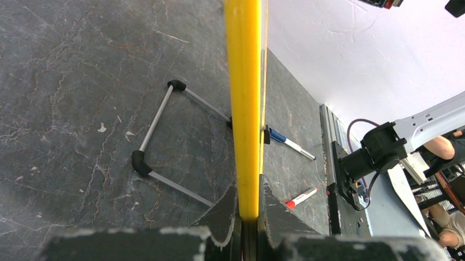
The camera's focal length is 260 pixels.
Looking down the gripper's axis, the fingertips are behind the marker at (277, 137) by 24 cm.
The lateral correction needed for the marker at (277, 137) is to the right.
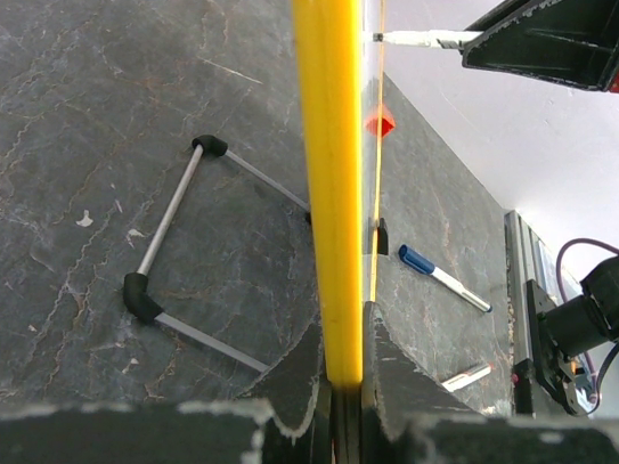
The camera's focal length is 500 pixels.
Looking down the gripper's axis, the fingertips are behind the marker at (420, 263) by 21 cm.
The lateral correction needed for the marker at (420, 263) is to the right.
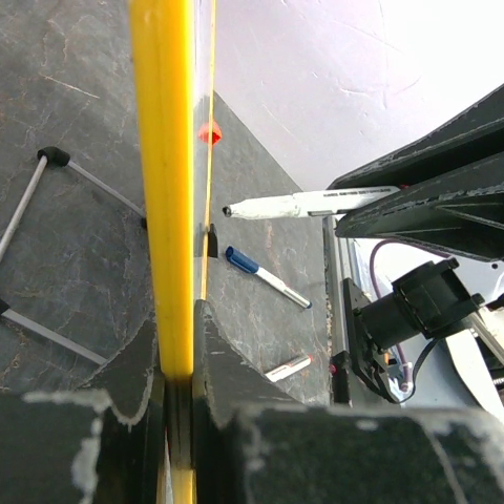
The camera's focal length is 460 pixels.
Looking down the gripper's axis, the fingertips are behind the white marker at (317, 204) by 5 cm.
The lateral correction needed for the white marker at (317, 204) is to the right.
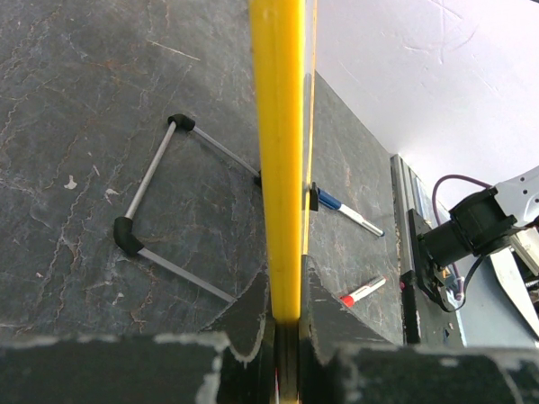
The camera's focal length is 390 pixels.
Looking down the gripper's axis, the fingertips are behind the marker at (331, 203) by 23 cm.
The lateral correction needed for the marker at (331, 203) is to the right.
